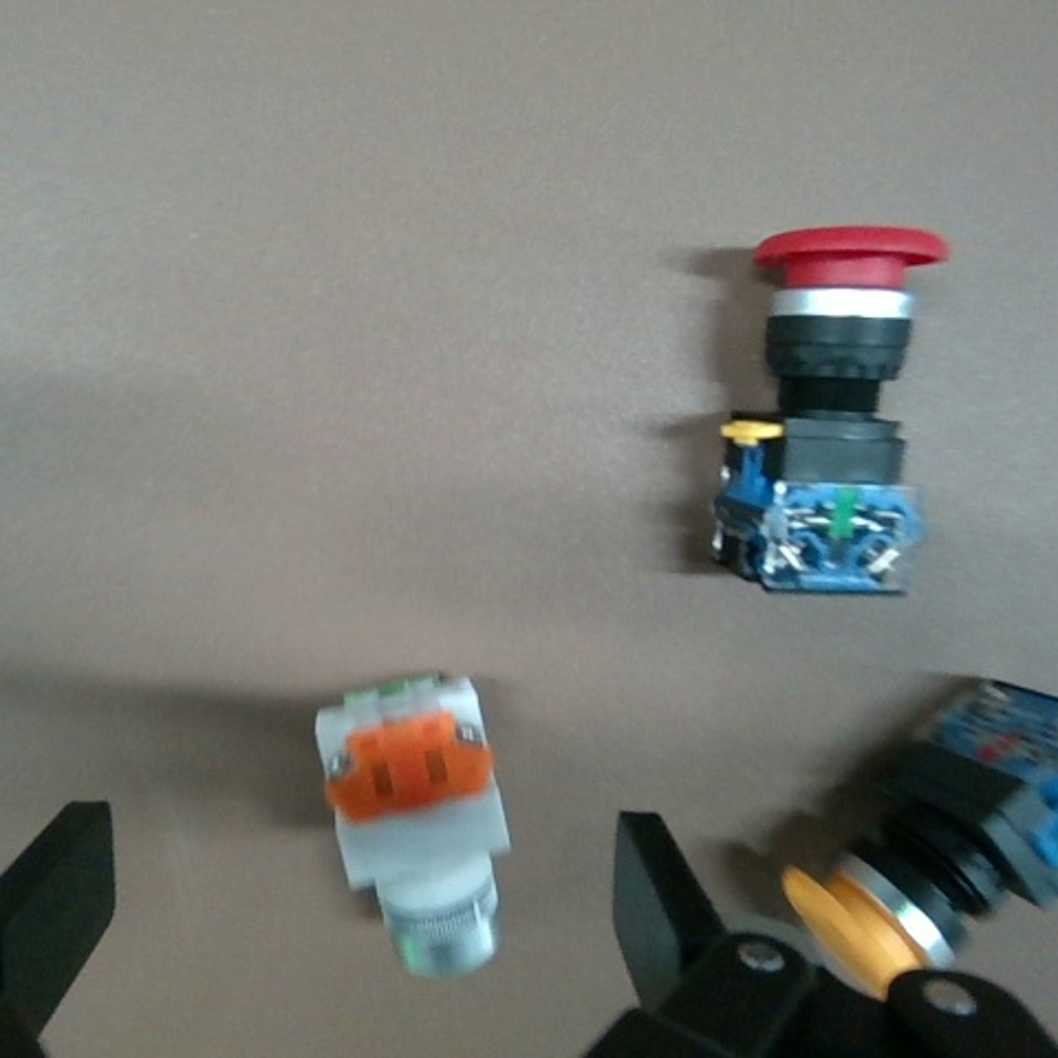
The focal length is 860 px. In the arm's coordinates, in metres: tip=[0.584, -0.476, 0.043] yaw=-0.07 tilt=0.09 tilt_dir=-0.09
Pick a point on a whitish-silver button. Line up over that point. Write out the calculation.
Whitish-silver button: at (415, 814)
Where the gripper would land: (363, 819)
Offset right in the picture ≈ 0.011 m
Offset up in the picture ≈ 0.001 m
Picture right, in the arm's axes = (cos(yaw), sin(yaw)) = (cos(-0.07), sin(-0.07)) = (0.998, -0.070)
Picture up, in the arm's axes = (-sin(yaw), cos(yaw)) = (0.070, 0.998)
Move = offset right × picture right + offset up × picture up = 0.011 × (0.998, -0.070) + 0.001 × (0.070, 0.998) = (0.011, 0.000) m
Goal = tip + move = (0.584, -0.476) + (0.011, 0.000) = (0.595, -0.476) m
Length of the move = √(0.011² + 0.000²) = 0.011 m
Lined up before moving (within 0.02 m)? 0.011 < 0.02, so yes
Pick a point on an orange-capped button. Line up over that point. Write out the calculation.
Orange-capped button: at (944, 871)
Where the gripper would land: (363, 819)
Offset right in the picture ≈ 0.133 m
Offset up in the picture ≈ -0.019 m
Picture right, in the arm's axes = (cos(yaw), sin(yaw)) = (cos(-0.07), sin(-0.07)) = (0.998, -0.070)
Picture up, in the arm's axes = (-sin(yaw), cos(yaw)) = (0.070, 0.998)
Move = offset right × picture right + offset up × picture up = 0.133 × (0.998, -0.070) + (-0.019) × (0.070, 0.998) = (0.131, -0.028) m
Goal = tip + move = (0.584, -0.476) + (0.131, -0.028) = (0.715, -0.504) m
Length of the move = √(0.131² + (-0.028)²) = 0.134 m
Lined up before moving (within 0.02 m)? 0.134 ≥ 0.02, so no
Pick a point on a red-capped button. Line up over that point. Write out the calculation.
Red-capped button: at (825, 417)
Where the gripper would land: (363, 819)
Offset right in the picture ≈ 0.100 m
Offset up in the picture ≈ 0.085 m
Picture right, in the arm's axes = (cos(yaw), sin(yaw)) = (cos(-0.07), sin(-0.07)) = (0.998, -0.070)
Picture up, in the arm's axes = (-sin(yaw), cos(yaw)) = (0.070, 0.998)
Move = offset right × picture right + offset up × picture up = 0.100 × (0.998, -0.070) + 0.085 × (0.070, 0.998) = (0.106, 0.078) m
Goal = tip + move = (0.584, -0.476) + (0.106, 0.078) = (0.690, -0.398) m
Length of the move = √(0.106² + 0.078²) = 0.132 m
Lined up before moving (within 0.02 m)? 0.132 ≥ 0.02, so no
